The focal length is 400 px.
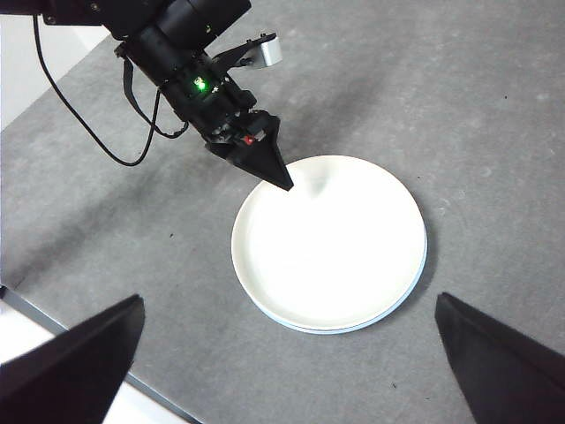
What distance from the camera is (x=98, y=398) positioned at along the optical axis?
9.9 centimetres

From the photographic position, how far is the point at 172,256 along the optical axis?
0.485 metres

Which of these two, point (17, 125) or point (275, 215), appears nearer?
point (275, 215)

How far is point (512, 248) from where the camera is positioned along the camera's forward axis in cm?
39.8

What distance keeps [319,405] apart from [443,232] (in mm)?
215

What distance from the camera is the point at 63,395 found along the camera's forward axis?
0.086m

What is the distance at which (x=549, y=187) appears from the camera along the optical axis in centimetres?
42.4

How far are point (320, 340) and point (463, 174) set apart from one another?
0.249 m

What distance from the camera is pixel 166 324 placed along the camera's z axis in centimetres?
43.7

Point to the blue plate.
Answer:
(330, 246)

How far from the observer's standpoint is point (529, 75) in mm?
517

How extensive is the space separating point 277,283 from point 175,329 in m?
0.122

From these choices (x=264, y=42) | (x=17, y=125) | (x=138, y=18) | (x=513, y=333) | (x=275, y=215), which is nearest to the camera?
(x=513, y=333)

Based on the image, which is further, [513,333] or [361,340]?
[361,340]

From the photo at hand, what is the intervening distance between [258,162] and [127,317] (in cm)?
30.7

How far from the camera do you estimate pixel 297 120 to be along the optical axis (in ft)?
1.874

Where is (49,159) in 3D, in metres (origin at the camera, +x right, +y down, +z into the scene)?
(-0.391, -0.084, 0.652)

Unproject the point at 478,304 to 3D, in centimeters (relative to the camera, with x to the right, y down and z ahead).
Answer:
(17.8, 8.8, 37.6)
